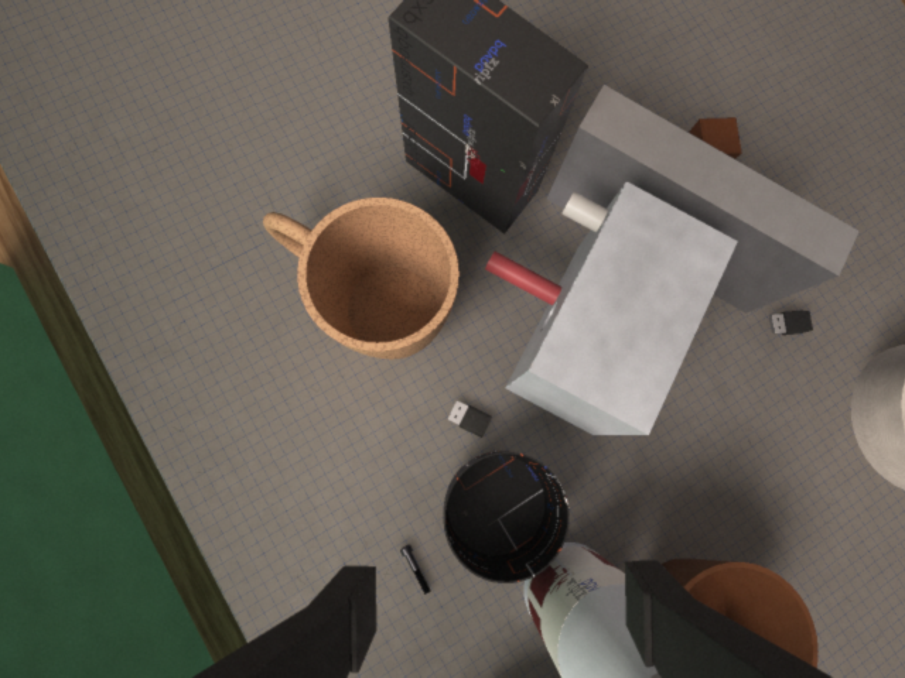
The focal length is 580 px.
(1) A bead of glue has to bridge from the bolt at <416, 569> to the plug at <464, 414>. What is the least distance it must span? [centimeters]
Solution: 8.2
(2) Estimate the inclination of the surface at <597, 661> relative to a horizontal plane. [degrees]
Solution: 65
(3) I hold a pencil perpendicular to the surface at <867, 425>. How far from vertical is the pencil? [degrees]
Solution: 90
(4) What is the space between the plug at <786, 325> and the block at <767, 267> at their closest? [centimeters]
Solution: 1.6
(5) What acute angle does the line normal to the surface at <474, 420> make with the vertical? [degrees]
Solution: 1
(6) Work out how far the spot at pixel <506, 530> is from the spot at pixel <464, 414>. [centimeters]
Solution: 8.2
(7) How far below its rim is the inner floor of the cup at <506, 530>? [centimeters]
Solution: 6.3
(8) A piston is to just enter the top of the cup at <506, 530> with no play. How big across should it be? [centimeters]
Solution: 7.0
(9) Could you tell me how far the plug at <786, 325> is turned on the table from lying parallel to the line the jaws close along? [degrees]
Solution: 5
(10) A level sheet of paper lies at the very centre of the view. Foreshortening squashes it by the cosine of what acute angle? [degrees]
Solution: 9
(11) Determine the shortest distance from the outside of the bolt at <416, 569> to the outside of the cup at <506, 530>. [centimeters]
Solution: 2.8
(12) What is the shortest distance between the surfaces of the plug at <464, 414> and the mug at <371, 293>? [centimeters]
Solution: 4.2
